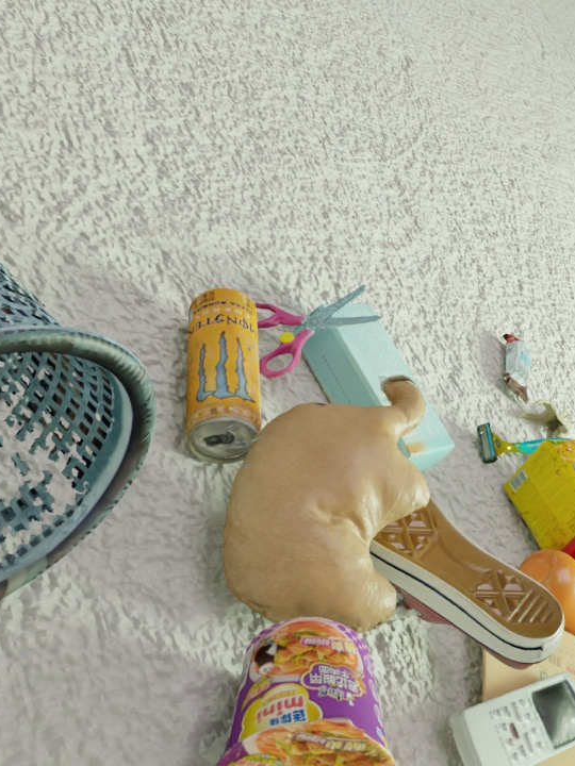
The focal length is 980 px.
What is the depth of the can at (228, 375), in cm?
78.6
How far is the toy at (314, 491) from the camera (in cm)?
72.1
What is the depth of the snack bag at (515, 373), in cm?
117.5
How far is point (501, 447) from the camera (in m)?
1.046
